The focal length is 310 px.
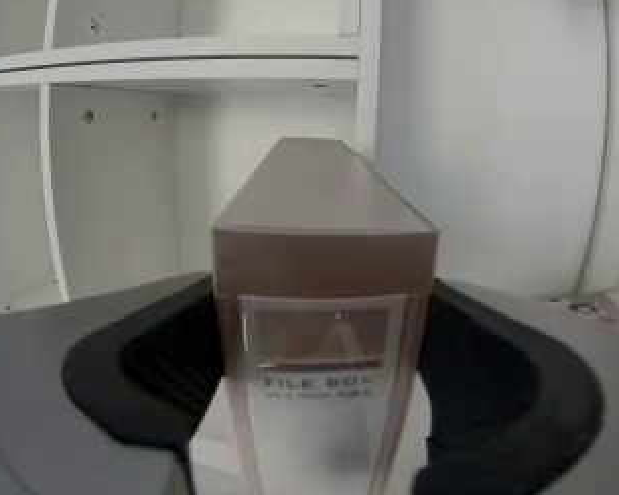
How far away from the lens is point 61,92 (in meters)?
0.250

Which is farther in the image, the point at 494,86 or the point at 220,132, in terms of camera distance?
the point at 220,132

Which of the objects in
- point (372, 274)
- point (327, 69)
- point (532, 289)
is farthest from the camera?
point (532, 289)

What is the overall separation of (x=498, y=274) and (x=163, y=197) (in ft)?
1.888

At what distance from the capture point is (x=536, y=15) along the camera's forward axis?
306mm

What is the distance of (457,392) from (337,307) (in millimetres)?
40

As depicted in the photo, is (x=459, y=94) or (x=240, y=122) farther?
(x=240, y=122)

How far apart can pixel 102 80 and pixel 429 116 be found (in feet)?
1.376

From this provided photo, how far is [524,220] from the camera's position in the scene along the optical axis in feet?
1.468

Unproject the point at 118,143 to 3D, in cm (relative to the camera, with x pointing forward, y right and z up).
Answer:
(35.5, -25.4, 12.0)

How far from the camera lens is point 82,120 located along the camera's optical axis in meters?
0.289

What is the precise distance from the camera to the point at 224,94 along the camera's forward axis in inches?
17.06

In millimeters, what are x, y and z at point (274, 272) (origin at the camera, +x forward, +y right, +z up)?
(79, -9, -6)

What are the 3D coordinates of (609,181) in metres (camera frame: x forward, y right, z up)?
(0.389, 0.515, 0.068)

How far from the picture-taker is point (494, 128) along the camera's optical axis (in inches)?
15.58

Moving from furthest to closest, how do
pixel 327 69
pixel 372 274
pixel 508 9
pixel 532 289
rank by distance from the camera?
1. pixel 532 289
2. pixel 508 9
3. pixel 327 69
4. pixel 372 274

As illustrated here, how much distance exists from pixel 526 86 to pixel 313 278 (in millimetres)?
497

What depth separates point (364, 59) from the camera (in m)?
0.179

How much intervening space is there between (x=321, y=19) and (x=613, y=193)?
1.931ft

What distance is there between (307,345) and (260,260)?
0.091 ft

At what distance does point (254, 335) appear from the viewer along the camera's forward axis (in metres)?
0.087

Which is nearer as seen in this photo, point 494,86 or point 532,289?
point 494,86

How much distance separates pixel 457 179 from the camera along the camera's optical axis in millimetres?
438
